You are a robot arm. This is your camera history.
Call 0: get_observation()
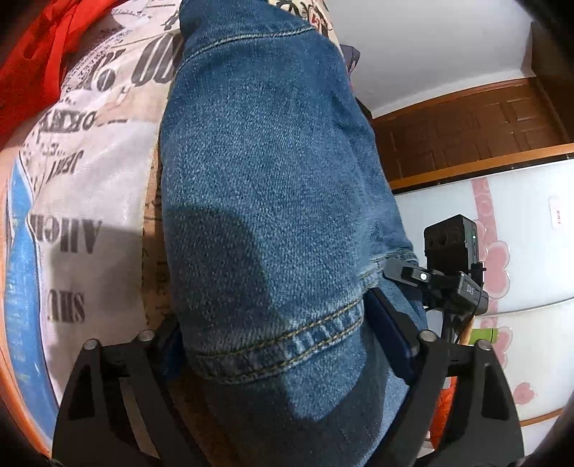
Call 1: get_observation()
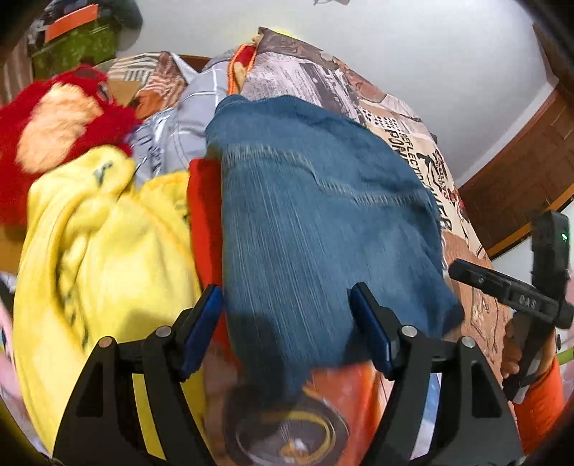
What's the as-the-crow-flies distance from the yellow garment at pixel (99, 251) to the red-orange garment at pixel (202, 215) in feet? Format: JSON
{"answer_ft": 0.3}
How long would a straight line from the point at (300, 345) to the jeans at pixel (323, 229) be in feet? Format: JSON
{"answer_ft": 0.2}
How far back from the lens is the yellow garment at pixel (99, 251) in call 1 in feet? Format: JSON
{"answer_ft": 0.4}
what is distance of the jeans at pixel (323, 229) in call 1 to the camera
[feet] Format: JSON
{"answer_ft": 0.4}
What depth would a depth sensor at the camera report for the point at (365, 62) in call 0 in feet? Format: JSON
{"answer_ft": 4.0}
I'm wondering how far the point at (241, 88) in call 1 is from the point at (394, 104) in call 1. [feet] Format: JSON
{"answer_ft": 1.5}
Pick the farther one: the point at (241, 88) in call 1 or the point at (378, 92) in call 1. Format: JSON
{"answer": "point at (378, 92) in call 1"}
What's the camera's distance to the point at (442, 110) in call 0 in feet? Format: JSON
{"answer_ft": 4.4}
